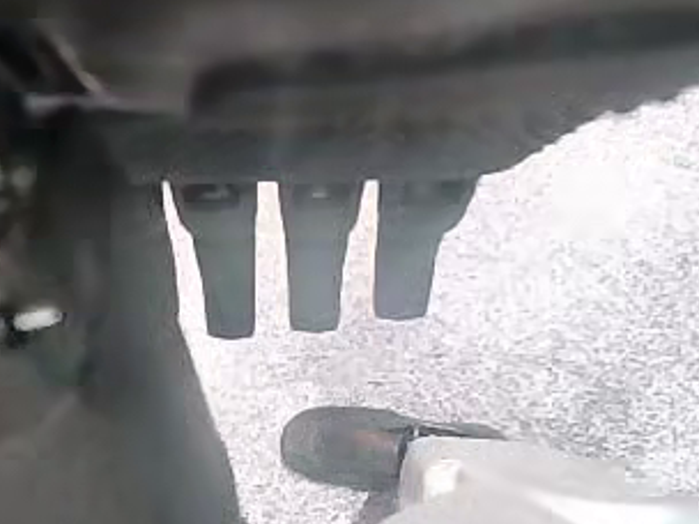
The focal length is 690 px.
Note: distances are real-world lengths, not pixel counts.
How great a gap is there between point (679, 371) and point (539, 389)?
10.6cm

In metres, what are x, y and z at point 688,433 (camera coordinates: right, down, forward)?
(0.266, 0.138, 0.568)

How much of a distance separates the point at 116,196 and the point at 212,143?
1.0 cm

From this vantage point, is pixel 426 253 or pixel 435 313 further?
pixel 435 313

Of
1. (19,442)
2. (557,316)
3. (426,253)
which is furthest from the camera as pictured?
(557,316)

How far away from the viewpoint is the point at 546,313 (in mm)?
598

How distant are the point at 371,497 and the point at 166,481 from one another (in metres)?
0.55

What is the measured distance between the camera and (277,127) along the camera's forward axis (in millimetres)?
65

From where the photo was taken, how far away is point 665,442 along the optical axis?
0.57 meters

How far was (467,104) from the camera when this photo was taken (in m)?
0.07

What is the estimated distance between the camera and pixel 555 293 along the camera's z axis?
60.2cm

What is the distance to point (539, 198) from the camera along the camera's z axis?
2.048 feet

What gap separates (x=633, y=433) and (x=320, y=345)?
0.26 m

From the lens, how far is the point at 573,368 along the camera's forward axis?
1.919 ft

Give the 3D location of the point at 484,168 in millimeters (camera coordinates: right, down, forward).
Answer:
(14, -9, 79)

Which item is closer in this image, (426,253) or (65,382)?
(65,382)

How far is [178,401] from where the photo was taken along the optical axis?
63mm

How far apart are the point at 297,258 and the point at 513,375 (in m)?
0.49

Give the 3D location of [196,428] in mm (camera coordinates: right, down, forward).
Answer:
(-15, 17, 65)

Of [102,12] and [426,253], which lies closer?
[102,12]

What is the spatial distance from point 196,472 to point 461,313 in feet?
1.81

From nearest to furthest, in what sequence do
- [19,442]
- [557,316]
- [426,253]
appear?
[19,442] → [426,253] → [557,316]

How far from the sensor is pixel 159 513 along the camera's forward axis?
0.06 meters
